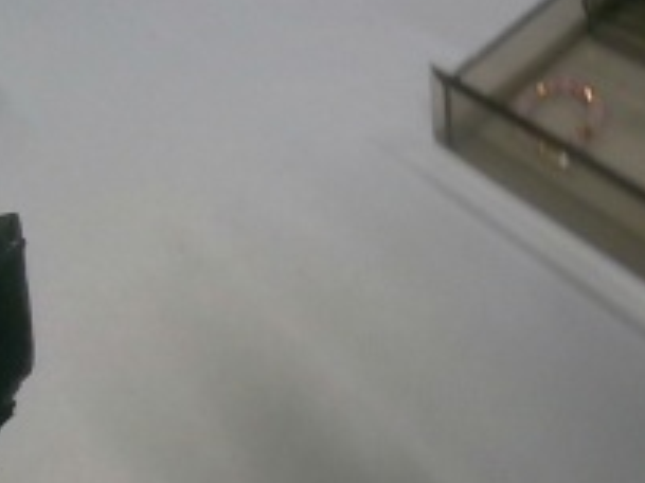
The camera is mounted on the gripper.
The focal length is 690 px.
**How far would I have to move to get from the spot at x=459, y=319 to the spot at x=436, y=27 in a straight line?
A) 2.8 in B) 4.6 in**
B

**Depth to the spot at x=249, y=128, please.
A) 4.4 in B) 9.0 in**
B

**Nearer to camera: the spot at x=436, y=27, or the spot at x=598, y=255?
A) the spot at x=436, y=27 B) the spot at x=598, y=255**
B

